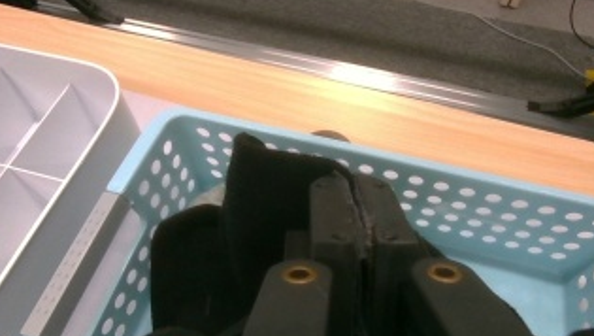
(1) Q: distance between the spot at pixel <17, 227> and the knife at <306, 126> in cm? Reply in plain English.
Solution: No knife in view, so I can't say.
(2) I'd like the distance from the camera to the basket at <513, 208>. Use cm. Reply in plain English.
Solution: Approximately 23.5 centimeters.
